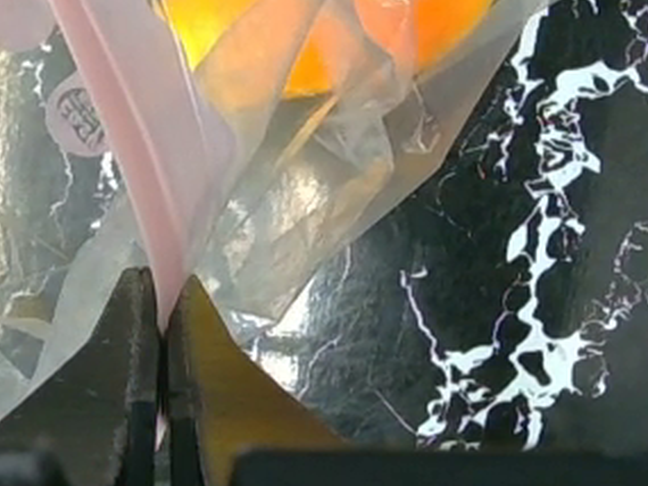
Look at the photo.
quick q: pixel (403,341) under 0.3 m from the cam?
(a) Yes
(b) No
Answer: (b)
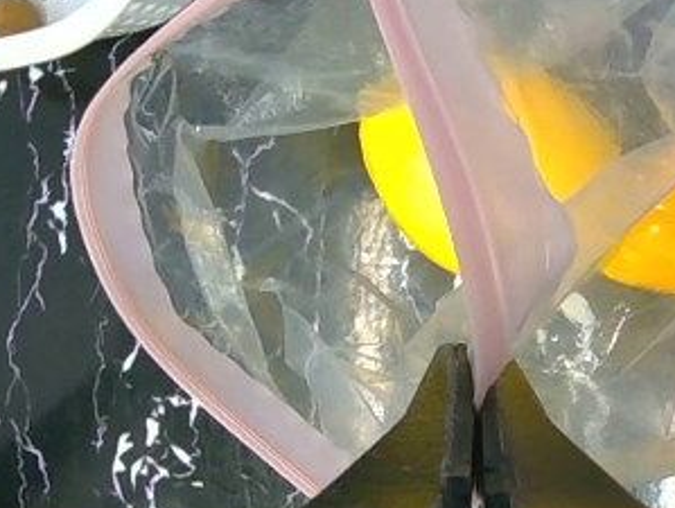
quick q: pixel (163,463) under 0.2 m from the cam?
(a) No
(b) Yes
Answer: (a)
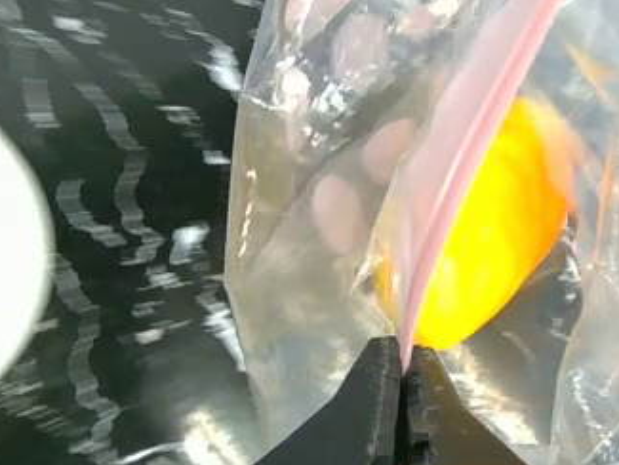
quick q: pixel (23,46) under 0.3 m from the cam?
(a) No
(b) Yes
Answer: (a)
